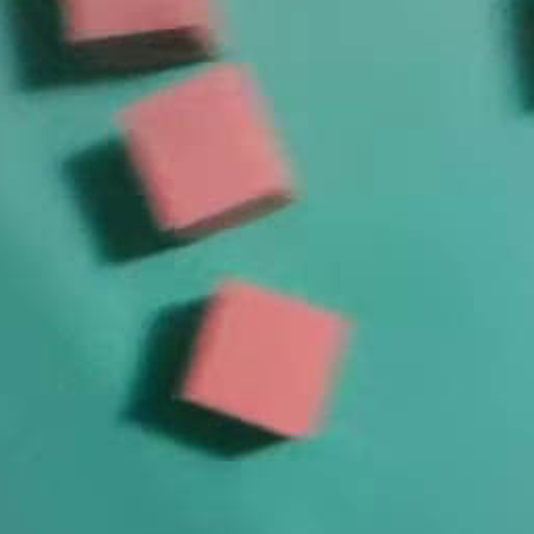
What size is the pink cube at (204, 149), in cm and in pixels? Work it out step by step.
True size ≈ 3.5 cm
Edge pixels: (178, 83), (234, 222)
Size in pixels = √((234 - 178)² + (222 - 83)²) = 150 px
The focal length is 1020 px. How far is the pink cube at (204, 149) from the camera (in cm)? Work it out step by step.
Distance from the camera = focal length × true size / size in pixels = 1020 × 3.5 / 150 = 23.8 cm
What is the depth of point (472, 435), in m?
0.262
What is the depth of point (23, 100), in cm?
27.4
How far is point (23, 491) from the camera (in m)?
0.280
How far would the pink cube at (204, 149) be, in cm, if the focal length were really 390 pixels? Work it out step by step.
Distance from the camera = focal length × true size / size in pixels = 390 × 3.5 / 150 = 9.1 cm
